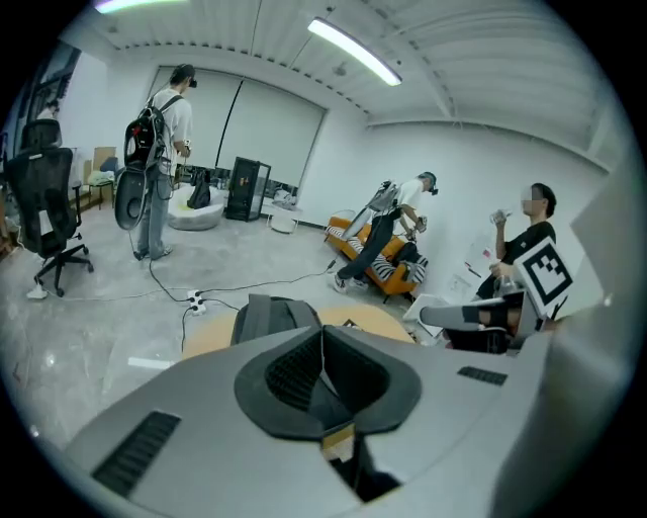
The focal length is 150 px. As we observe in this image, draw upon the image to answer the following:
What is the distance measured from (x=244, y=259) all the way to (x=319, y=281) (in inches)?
33.87

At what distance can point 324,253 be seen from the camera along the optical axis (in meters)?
2.364

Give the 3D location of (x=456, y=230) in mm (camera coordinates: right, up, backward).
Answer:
(1659, 302, -1500)

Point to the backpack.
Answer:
(268, 317)

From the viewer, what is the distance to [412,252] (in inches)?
71.83

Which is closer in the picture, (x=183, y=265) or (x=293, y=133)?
(x=183, y=265)

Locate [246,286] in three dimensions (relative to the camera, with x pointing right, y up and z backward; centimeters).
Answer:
(-64.9, -27.7, -121.3)

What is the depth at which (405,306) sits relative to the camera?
5.850 ft

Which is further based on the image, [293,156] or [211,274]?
[293,156]

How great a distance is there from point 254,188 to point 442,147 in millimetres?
2955

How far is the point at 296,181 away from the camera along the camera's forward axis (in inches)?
118.78

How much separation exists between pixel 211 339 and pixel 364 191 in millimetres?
3153

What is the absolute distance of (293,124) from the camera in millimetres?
2369

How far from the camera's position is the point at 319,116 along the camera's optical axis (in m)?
2.455

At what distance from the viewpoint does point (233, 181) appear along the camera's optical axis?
208.3cm

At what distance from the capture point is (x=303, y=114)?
2322mm

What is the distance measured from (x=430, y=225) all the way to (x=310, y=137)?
8.988 feet

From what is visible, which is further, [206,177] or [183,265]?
[206,177]
